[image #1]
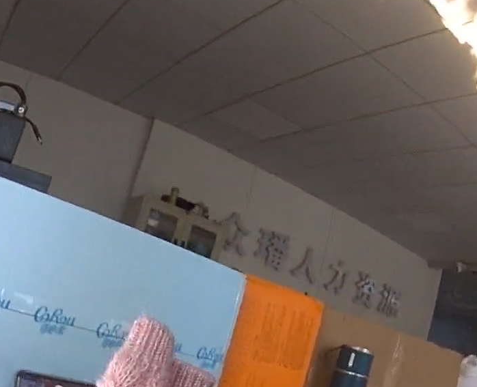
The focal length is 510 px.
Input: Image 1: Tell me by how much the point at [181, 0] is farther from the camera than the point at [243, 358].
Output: 202 centimetres
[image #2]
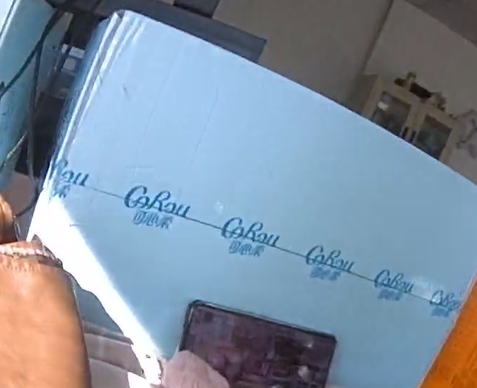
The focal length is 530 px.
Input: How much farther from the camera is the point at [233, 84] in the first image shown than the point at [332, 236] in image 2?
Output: 320 centimetres
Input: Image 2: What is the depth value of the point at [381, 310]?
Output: 52 centimetres
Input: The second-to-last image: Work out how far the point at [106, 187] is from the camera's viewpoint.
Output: 436 centimetres
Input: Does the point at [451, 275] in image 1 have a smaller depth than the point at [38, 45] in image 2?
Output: no
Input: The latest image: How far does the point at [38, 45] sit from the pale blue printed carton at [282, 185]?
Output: 24 centimetres
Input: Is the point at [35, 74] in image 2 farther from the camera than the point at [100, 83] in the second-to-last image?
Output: no
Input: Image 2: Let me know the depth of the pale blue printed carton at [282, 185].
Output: 45 centimetres
